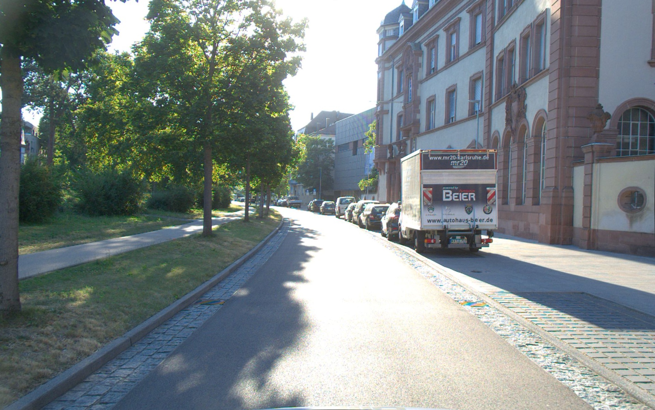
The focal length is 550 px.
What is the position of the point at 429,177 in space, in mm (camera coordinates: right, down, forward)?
(2867, -698, 16375)

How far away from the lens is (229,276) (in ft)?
38.1

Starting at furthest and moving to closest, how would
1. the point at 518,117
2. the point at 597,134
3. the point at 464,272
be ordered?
the point at 518,117 → the point at 597,134 → the point at 464,272

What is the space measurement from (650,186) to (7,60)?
57.1ft

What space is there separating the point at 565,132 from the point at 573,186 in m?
1.98

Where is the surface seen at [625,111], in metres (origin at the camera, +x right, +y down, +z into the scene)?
(12.30, -3.59, 23.15)

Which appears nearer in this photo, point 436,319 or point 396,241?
point 436,319

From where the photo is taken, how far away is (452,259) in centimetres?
1550

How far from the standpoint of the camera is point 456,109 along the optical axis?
3751 cm

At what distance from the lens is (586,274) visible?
12.4 metres

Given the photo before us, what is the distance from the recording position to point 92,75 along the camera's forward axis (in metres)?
5.93

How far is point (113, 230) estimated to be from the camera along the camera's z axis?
20.5m

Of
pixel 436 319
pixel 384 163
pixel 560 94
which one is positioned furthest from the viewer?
pixel 384 163

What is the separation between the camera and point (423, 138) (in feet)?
144

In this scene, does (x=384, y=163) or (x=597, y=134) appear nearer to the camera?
(x=597, y=134)

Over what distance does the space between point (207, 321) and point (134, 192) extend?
22646 millimetres

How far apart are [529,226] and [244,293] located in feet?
57.6

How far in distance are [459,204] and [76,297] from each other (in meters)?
11.5

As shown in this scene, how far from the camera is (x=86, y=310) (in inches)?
273

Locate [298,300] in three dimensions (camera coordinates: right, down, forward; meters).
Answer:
(-0.55, 1.52, 8.97)

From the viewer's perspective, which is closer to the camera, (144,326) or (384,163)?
(144,326)

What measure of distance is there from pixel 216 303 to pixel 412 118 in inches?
1488

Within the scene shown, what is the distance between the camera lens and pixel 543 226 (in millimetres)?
21932
